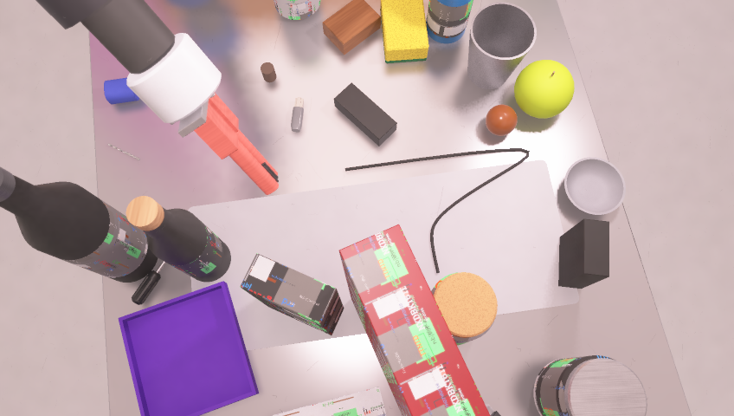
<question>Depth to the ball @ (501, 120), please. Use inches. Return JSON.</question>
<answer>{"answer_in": 31}</answer>
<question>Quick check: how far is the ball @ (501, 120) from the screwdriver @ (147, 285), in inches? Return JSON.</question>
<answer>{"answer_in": 20}</answer>
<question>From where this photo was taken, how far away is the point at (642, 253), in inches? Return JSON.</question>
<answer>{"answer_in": 64}</answer>
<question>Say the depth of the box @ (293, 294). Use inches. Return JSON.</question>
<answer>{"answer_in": 23}</answer>
